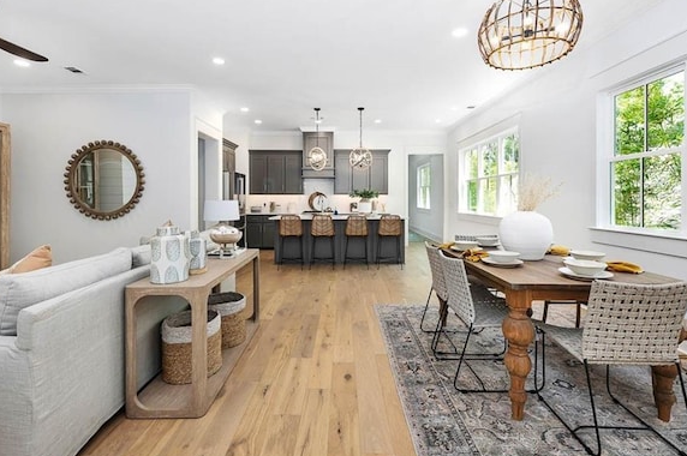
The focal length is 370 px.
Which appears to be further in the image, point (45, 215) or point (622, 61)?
point (45, 215)

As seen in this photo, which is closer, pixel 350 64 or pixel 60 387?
pixel 60 387

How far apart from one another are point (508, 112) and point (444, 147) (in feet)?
10.4

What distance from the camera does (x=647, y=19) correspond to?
10.1ft

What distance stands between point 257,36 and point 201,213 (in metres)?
4.15

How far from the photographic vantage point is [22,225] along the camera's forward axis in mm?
5174

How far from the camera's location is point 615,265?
224 centimetres

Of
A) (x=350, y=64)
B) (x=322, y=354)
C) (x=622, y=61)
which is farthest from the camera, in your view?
(x=350, y=64)

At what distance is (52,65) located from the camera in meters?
4.29

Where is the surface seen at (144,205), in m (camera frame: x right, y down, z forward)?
(-2.82, -0.31, 5.18)

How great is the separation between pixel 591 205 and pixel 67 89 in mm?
6755

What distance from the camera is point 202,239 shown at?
228 cm

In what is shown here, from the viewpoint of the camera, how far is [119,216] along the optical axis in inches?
204

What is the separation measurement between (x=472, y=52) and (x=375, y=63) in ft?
3.51

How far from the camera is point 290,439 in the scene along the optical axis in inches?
71.1

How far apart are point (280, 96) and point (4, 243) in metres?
4.21

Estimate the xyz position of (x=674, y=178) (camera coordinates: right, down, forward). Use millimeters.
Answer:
(2721, -409, 3046)

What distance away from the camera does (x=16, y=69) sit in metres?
4.40

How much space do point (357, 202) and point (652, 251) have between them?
6106mm

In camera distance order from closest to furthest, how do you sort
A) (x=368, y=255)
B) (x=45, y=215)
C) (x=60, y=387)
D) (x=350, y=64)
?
(x=60, y=387) < (x=350, y=64) < (x=45, y=215) < (x=368, y=255)

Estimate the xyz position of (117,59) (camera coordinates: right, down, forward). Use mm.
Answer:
(-2557, -1905, 4126)

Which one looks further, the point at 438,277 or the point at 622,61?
the point at 622,61

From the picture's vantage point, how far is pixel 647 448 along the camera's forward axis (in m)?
1.75
